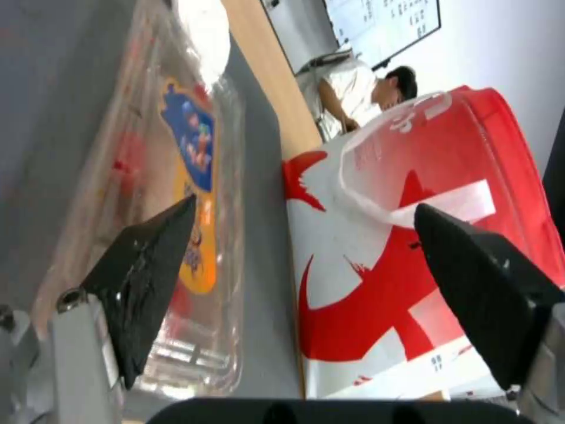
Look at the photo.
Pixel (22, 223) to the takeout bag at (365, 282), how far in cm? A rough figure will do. Approximately 29 cm
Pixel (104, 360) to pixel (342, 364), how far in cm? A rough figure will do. Approximately 31 cm
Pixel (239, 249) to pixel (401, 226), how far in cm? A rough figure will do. Approximately 17 cm
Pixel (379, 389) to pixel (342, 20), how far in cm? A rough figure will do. Approximately 296 cm
